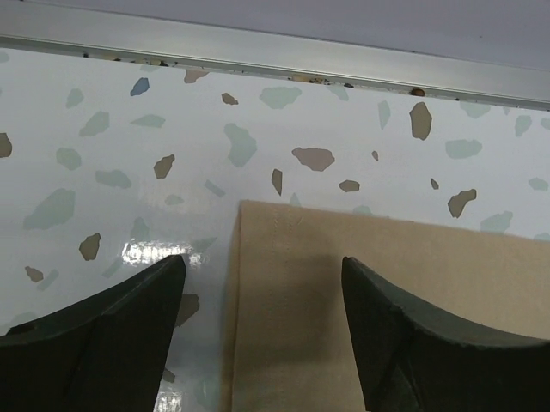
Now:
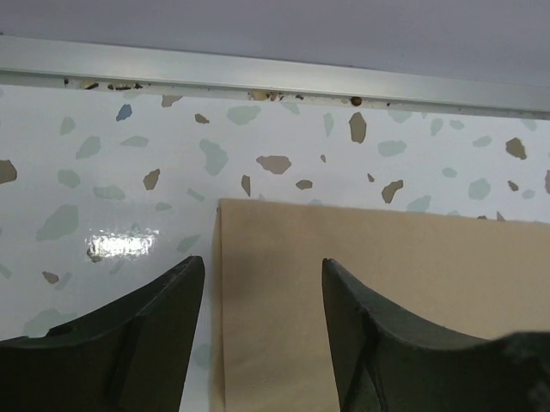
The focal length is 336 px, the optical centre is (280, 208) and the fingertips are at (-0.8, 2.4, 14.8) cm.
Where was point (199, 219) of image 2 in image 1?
[217, 218]
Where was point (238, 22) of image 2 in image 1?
out of view
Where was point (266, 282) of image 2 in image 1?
[293, 309]
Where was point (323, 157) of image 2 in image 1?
[375, 154]
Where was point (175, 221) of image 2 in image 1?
[187, 219]
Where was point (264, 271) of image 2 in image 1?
[290, 294]
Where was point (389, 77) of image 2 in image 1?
[462, 66]
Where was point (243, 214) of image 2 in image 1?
[268, 219]
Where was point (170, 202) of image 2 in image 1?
[183, 196]
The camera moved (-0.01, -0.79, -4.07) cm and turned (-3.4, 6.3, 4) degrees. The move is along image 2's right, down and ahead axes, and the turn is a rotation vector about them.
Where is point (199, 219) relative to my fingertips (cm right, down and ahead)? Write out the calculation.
In image 1: (217, 218)
Lens distortion: small
With the camera's turn undone = (217, 218) rotated by (3.4, -6.3, -4) degrees = (178, 204)
Parallax in x = 178 − 199 = -21 px
Pixels from centre = 178 − 280 = -102 px
Depth = (focal length × move right − pixels from centre × move ahead) ÷ parallax = (336 × (-0.01) − (-102) × (-4.07)) ÷ (-21) = (-3.36 − 415.14) ÷ (-21) = -418.5 ÷ (-21) = 19.9 cm
Right of the camera = (x − centre x) × depth ÷ focal length = (199 − 280) × 19.9 ÷ 336 = -4.8 cm
Down from the camera = (y − centre y) × depth ÷ focal length = (219 − 208) × 19.9 ÷ 336 = 0.7 cm
Offset = (right, down, depth) − fingertips = (-4.8, 0.7, 19.9) − (-0.8, 2.4, 14.8) = (-4.0, -1.7, 5.1) cm
Between the fingers? no
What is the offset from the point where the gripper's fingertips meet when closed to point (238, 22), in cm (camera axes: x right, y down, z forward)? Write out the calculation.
In image 1: out of view, so can't triangulate
Depth by eye ≈ 19.4 cm
Right of the camera ≈ -2.5 cm
Down from the camera ≈ -10.9 cm
Offset = (right, down, depth) − fingertips = (-2.5, -10.9, 19.4) − (-0.8, 2.4, 14.8) = (-1.7, -13.3, 4.6) cm
Between the fingers? no
